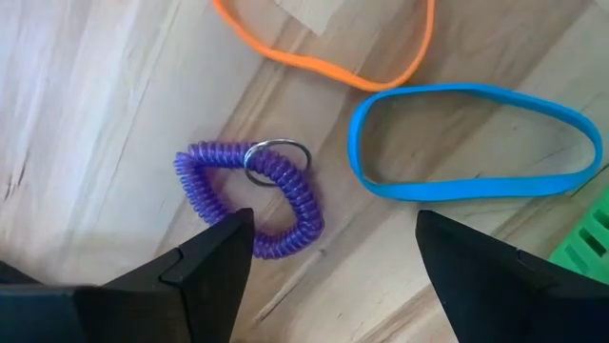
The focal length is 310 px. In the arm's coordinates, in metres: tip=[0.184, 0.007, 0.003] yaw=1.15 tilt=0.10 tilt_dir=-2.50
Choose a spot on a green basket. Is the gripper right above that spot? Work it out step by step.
Green basket: at (580, 255)
Going straight down, the gripper lands at: (335, 213)
Error right in the picture ≈ 0.083 m
Error up in the picture ≈ -0.006 m
Picture right, in the arm's axes = (cos(yaw), sin(yaw)) = (cos(1.15), sin(1.15)) = (0.408, 0.913)
Picture up, in the arm's axes = (-sin(yaw), cos(yaw)) = (-0.913, 0.408)
Move = error right × picture right + error up × picture up = 0.083 × (0.408, 0.913) + (-0.006) × (-0.913, 0.408) = (0.039, 0.073) m
Goal = tip + move = (0.184, 0.007) + (0.039, 0.073) = (0.223, 0.080) m
Distance to move = √(0.039² + 0.073²) = 0.083 m
Lined up (within 0.02 m)? 0.083 ≥ 0.02, so no
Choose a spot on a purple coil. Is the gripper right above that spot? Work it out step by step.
Purple coil: at (210, 153)
Going straight down, the gripper lands at: (335, 213)
Error right in the picture ≈ -0.047 m
Error up in the picture ≈ 0.024 m
Picture right, in the arm's axes = (cos(yaw), sin(yaw)) = (cos(1.15), sin(1.15)) = (0.408, 0.913)
Picture up, in the arm's axes = (-sin(yaw), cos(yaw)) = (-0.913, 0.408)
Move = error right × picture right + error up × picture up = -0.047 × (0.408, 0.913) + 0.024 × (-0.913, 0.408) = (-0.041, -0.033) m
Goal = tip + move = (0.184, 0.007) + (-0.041, -0.033) = (0.143, -0.026) m
Distance to move = √((-0.041)² + (-0.033)²) = 0.053 m
Lined up (within 0.02 m)? 0.053 ≥ 0.02, so no
